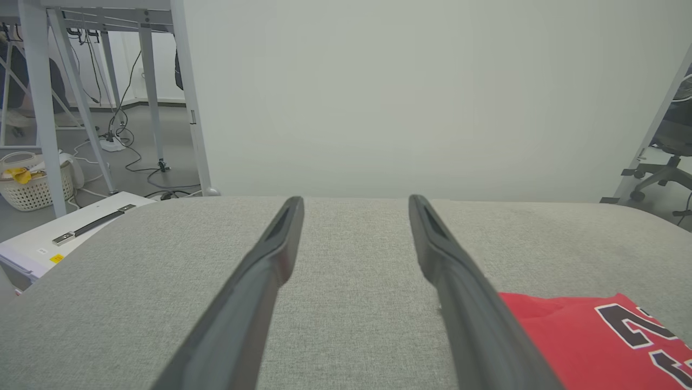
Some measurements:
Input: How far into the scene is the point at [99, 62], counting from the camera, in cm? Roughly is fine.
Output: 192
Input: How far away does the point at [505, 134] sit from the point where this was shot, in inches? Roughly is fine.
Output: 25
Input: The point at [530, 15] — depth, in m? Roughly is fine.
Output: 0.52
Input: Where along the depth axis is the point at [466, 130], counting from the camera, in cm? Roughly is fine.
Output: 61
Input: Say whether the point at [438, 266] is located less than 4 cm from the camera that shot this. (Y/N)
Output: N.
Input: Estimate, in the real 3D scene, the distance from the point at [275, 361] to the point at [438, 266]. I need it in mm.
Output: 192
